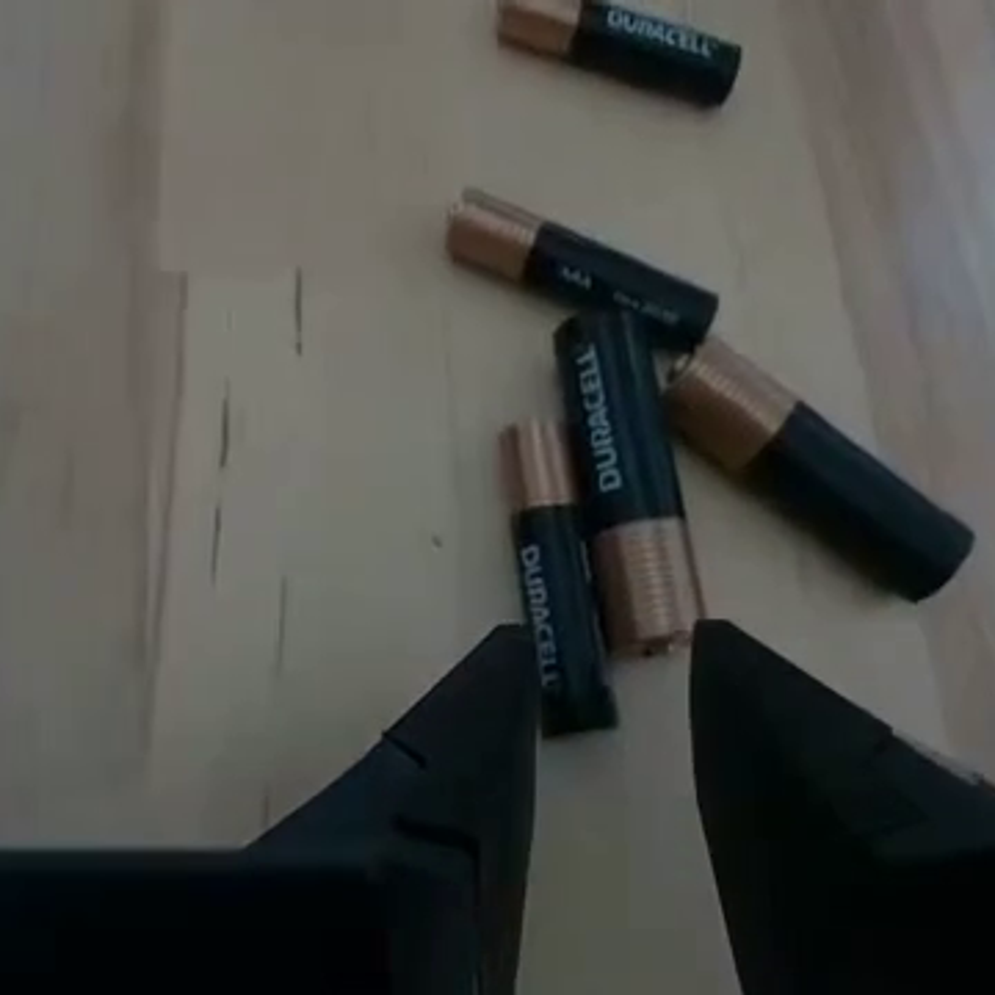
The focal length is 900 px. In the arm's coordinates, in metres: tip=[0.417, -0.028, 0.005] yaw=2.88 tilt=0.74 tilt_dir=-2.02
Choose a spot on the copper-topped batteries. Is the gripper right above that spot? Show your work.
Copper-topped batteries: pixel (620, 512)
Going straight down, the gripper lands at: (580, 660)
Error right in the image ≈ 0.005 m
Error up in the image ≈ 0.019 m
Image right, in the arm's axes = (cos(yaw), sin(yaw)) = (cos(2.88), sin(2.88)) = (-0.966, 0.259)
Image up, in the arm's axes = (-sin(yaw), cos(yaw)) = (-0.259, -0.966)
Move = error right × image right + error up × image up = 0.005 × (-0.966, 0.259) + 0.019 × (-0.259, -0.966) = (-0.010, -0.017) m
Target = tip + move = (0.417, -0.028) + (-0.010, -0.017) = (0.407, -0.045) m
Length of the move = √((-0.010)² + (-0.017)²) = 0.01972 m
Lined up (within 0.02 m)? 0.01972 < 0.02, so yes
